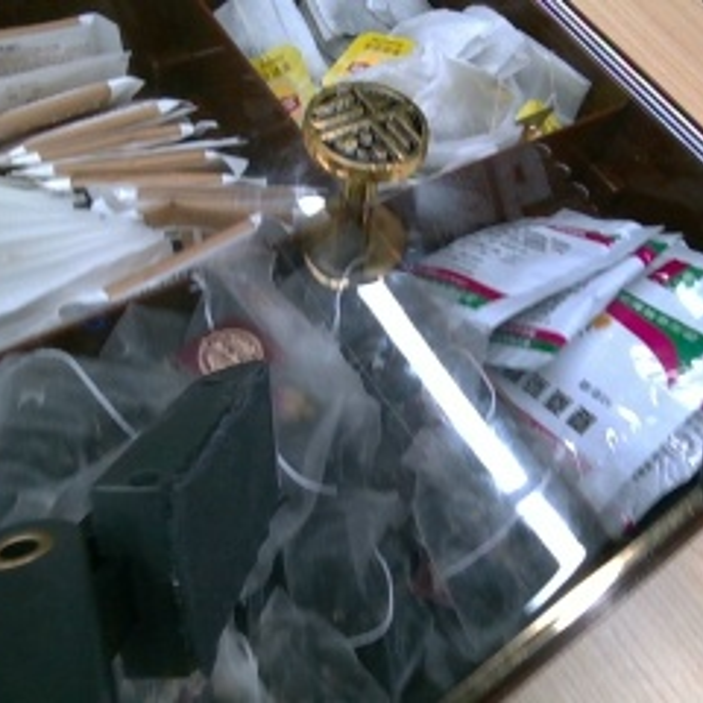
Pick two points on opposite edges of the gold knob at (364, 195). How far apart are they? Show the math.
Real size ≈ 5.2 cm
Edge pixels: (364, 83), (364, 276)
Size in the image = 276 - 83 = 193 px
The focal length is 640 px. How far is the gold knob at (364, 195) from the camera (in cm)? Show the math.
Distance from the camera = focal length · real size / size in the image = 640 · 5.2 / 193 = 17.2 cm
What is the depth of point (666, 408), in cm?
18.4
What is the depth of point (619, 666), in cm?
19.4
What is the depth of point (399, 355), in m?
0.17
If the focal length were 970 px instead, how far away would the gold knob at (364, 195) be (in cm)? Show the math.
Distance from the camera = focal length · real size / size in the image = 970 · 5.2 / 193 = 26.1 cm
